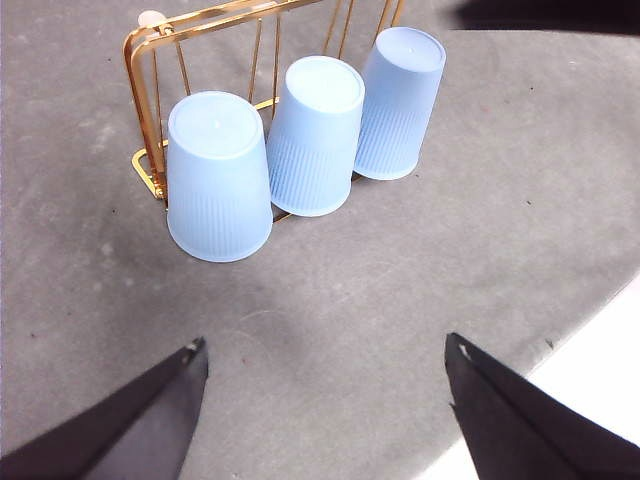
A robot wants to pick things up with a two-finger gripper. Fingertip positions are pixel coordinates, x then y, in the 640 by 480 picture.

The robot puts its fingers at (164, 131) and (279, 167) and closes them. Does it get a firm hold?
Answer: Yes

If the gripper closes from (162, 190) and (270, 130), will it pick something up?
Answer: Yes

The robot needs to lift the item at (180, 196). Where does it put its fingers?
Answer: [[151, 164], [282, 166]]

